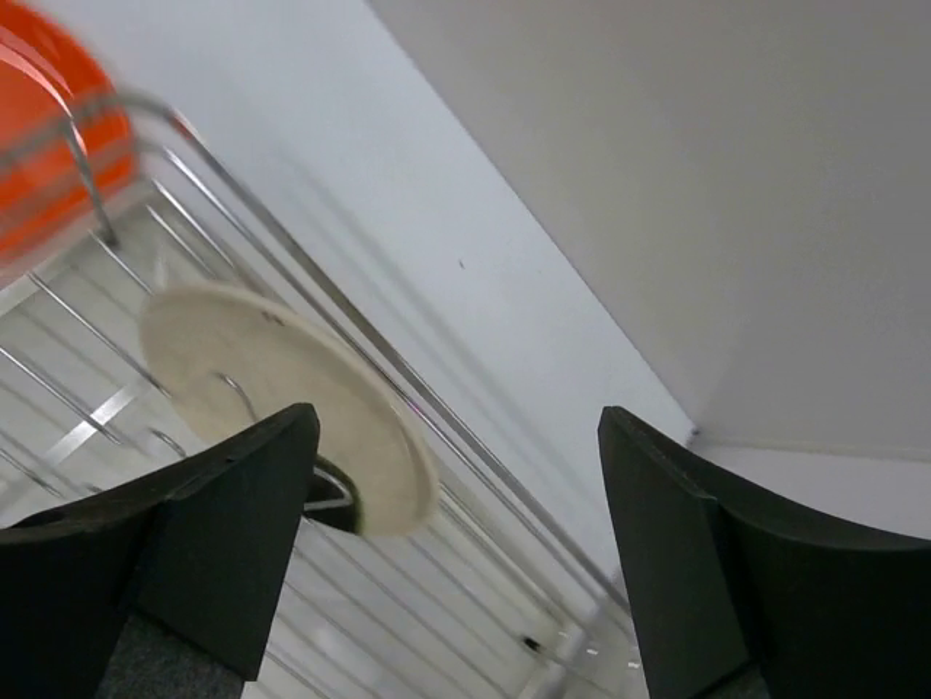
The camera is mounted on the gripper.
**What is the depth value of the orange plate at pixel <47, 72>?**
It's roughly 0.296 meters from the lens.

**Looking at the image, how far left or right of the fingertips is the orange plate at pixel <47, 72>?**
Approximately 0.221 meters left.

